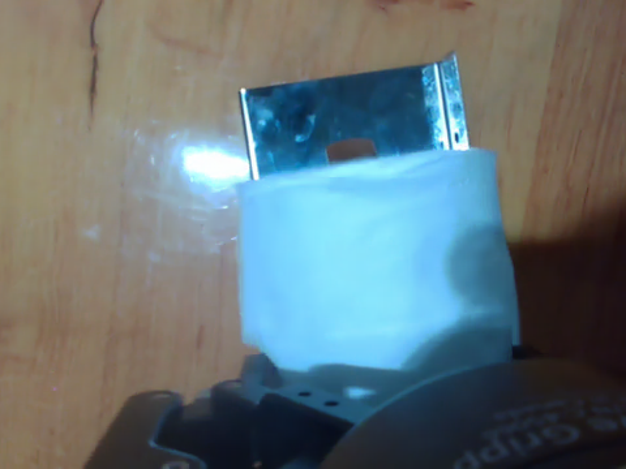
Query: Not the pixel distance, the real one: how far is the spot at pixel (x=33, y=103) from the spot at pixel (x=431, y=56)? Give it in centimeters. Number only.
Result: 20
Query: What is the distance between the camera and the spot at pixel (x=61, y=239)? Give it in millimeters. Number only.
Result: 298
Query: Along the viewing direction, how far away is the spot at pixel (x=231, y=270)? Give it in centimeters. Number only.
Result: 30
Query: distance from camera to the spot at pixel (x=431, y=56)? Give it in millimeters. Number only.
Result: 293
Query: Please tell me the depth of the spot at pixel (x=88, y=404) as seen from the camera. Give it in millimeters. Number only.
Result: 305
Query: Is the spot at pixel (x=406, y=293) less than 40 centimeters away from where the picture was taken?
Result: yes
